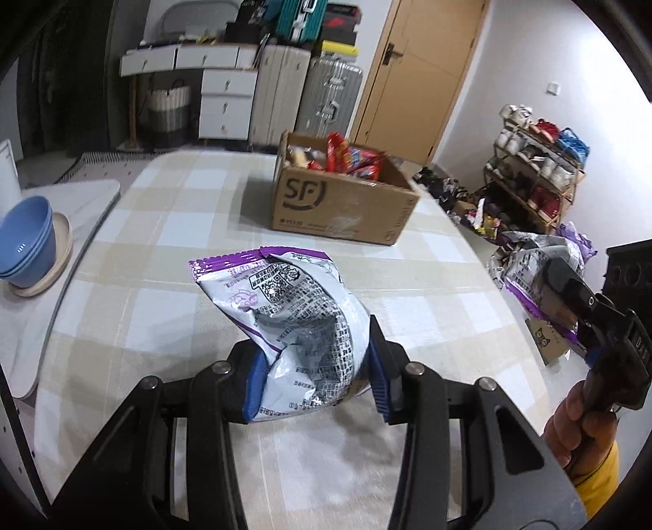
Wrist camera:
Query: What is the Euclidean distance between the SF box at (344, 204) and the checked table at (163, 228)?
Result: Around 0.299 m
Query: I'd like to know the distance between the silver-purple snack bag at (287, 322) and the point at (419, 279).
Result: Around 0.350 m
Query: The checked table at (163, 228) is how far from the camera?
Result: Around 0.352 m
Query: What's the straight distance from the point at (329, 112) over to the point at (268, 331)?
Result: Around 2.068 m
